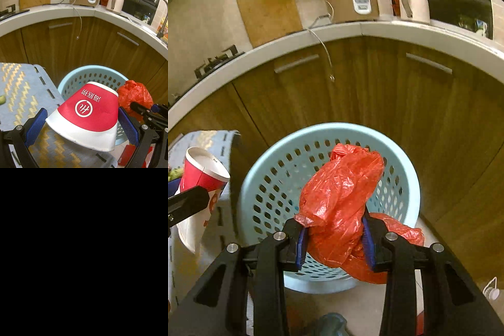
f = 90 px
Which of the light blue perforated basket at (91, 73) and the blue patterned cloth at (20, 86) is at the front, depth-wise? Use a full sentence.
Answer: Between the light blue perforated basket at (91, 73) and the blue patterned cloth at (20, 86), the one more in the foreground is the blue patterned cloth.
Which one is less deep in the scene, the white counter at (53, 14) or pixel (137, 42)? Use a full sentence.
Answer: Between the white counter at (53, 14) and pixel (137, 42), the lens is nearest to the white counter at (53, 14).
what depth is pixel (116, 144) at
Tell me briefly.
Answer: The distance from the camera to pixel (116, 144) is 17.2 cm.
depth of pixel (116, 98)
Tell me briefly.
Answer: The z-distance from the camera to pixel (116, 98) is 11.9 cm.
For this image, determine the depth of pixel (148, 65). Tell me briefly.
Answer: Pixel (148, 65) sits 41.6 cm from the camera.
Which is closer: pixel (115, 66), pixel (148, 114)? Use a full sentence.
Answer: Of pixel (115, 66) and pixel (148, 114), nearest the camera position is pixel (148, 114).
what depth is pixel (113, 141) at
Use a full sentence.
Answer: The estimated depth of pixel (113, 141) from the camera is 7.8 cm.
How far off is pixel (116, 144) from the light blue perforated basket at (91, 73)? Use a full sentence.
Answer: The vector from the light blue perforated basket at (91, 73) to pixel (116, 144) has a length of 25.5 cm.
